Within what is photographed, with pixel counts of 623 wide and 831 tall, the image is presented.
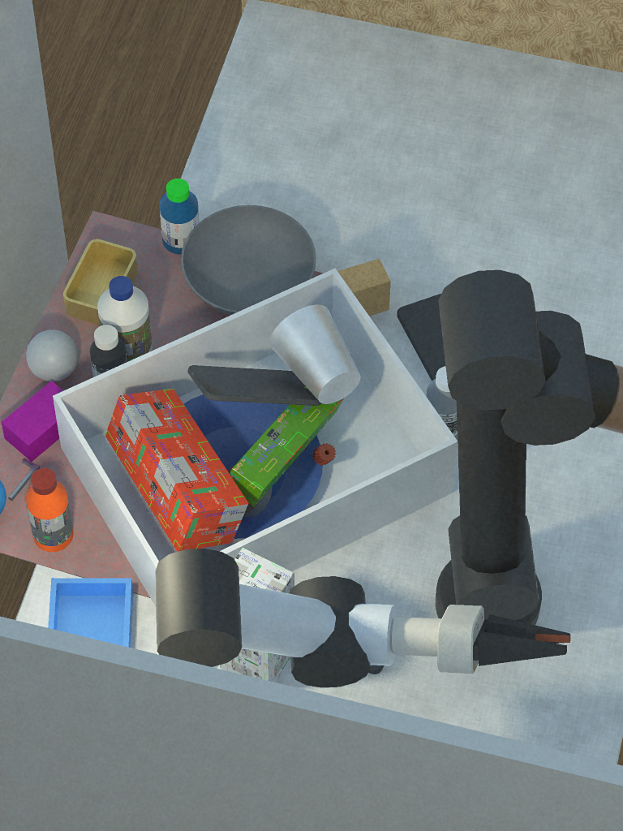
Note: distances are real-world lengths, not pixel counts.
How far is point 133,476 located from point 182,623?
1.906ft

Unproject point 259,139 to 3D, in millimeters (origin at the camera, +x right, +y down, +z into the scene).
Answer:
(-72, -386, 3180)

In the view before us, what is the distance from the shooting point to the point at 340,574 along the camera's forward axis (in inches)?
110.43

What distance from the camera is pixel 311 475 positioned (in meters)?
2.856

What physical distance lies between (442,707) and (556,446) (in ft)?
1.307

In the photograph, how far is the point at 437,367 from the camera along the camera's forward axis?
2963mm

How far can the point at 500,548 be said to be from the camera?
8.499ft

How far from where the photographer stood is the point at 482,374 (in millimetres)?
2260

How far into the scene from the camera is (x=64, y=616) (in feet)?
9.073

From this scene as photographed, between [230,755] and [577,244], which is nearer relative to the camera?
[230,755]

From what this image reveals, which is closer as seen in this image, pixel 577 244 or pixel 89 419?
pixel 89 419

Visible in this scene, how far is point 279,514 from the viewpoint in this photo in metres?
2.828

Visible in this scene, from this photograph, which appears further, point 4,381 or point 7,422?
point 4,381

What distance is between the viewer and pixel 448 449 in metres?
2.769

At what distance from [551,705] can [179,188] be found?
836mm

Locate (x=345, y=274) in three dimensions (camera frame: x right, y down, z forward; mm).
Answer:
(44, -183, 2970)

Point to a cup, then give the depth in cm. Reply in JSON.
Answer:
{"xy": [316, 353], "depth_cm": 280.9}

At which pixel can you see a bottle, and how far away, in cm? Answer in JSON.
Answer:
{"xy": [49, 511], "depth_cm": 273.8}

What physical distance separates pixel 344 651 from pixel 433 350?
67.6cm
